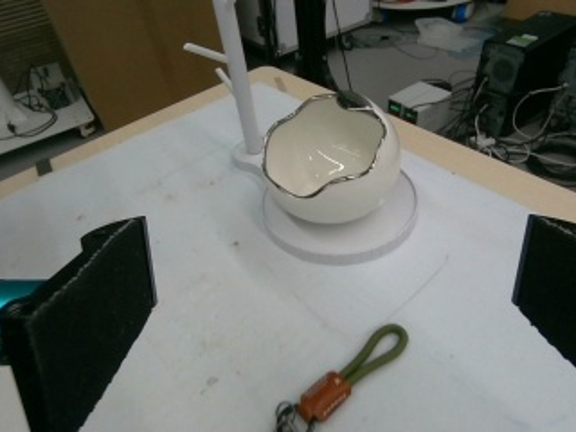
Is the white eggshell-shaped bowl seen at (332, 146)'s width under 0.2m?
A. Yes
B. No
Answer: A.
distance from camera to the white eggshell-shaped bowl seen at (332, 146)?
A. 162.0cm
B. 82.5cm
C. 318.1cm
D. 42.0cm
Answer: D.
